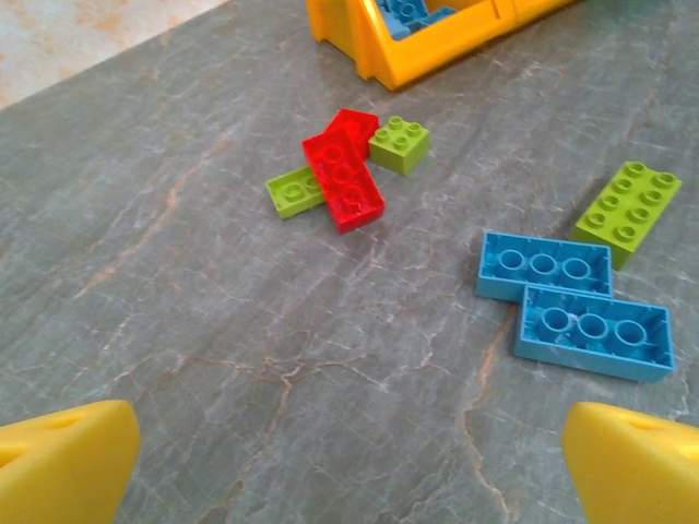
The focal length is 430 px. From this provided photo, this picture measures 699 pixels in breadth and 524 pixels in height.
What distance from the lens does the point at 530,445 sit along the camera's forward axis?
0.198m

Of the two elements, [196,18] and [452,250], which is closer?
[452,250]

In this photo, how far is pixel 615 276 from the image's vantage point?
23.9 cm

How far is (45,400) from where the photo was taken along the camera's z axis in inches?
9.88

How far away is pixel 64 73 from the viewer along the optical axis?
1.600 ft

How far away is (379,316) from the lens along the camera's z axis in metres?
0.248

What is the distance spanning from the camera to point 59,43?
47.6 cm

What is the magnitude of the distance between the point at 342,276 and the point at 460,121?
6.40 inches

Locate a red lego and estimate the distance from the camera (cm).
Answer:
(344, 180), 28.3 cm

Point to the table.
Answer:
[218,329]

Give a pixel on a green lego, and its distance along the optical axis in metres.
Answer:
(628,207), 0.242 metres

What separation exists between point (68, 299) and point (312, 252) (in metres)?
0.172

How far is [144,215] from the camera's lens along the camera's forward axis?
0.328 m

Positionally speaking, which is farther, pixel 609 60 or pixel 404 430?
pixel 609 60

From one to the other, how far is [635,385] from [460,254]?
111 mm

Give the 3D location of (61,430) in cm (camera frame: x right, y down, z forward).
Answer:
(-5.0, 3.0, 7.5)

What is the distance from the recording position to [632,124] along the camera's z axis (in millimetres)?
303

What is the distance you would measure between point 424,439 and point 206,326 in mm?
142

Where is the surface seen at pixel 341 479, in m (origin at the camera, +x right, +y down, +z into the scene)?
(-0.001, 0.103, 0.202)

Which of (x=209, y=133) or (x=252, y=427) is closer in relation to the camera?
(x=252, y=427)
